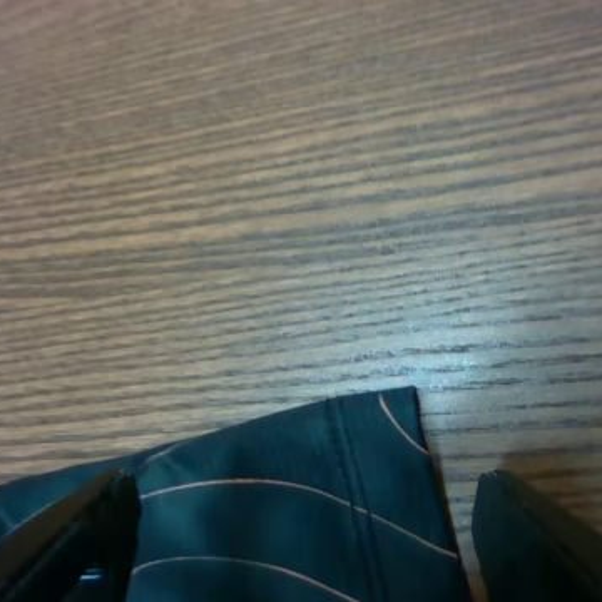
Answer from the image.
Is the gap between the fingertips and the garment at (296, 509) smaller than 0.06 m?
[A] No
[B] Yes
B
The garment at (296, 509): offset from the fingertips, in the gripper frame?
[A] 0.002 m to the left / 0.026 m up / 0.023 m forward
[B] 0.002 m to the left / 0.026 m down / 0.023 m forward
B
